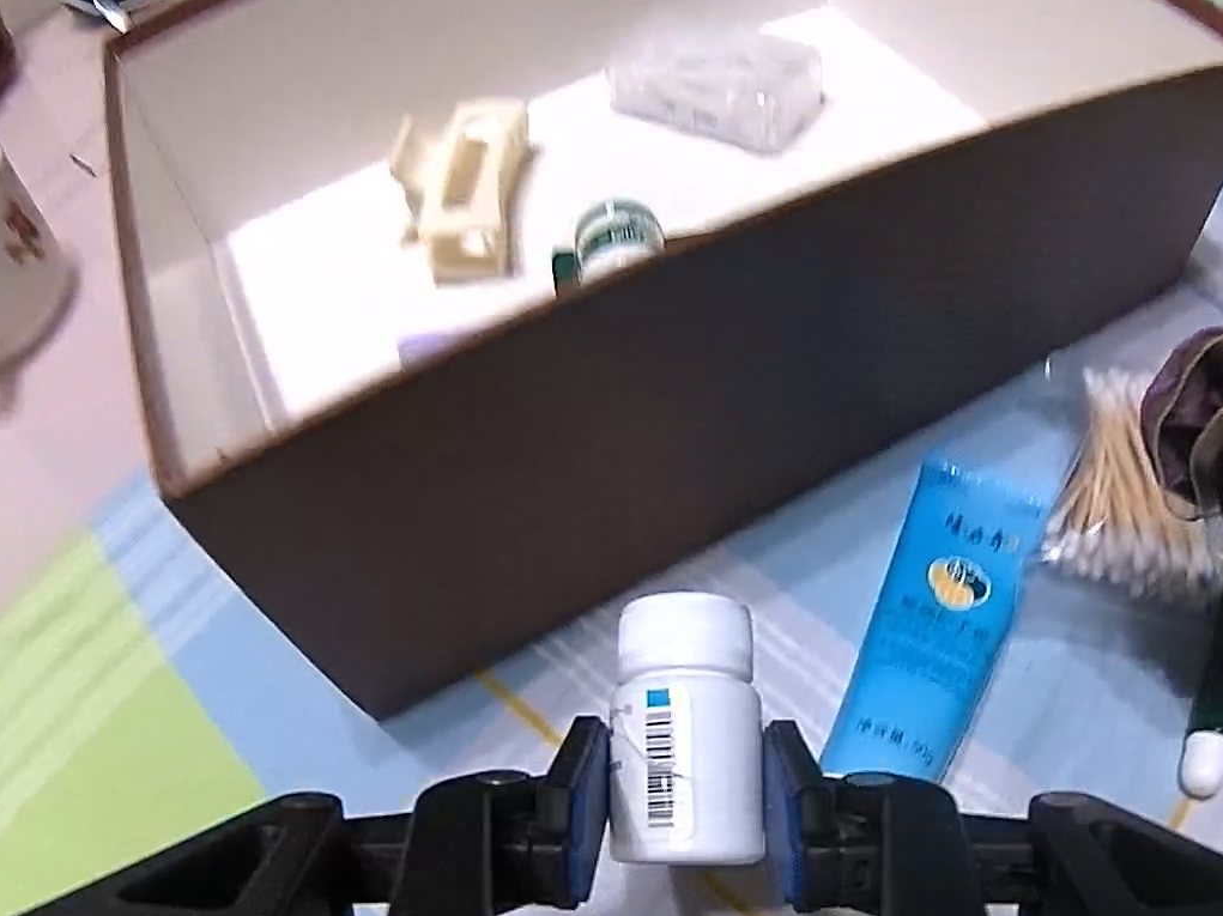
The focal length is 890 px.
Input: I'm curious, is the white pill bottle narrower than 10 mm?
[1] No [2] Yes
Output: 1
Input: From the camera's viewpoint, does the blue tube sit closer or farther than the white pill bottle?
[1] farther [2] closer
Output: 1
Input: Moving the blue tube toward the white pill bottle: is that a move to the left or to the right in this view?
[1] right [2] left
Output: 2
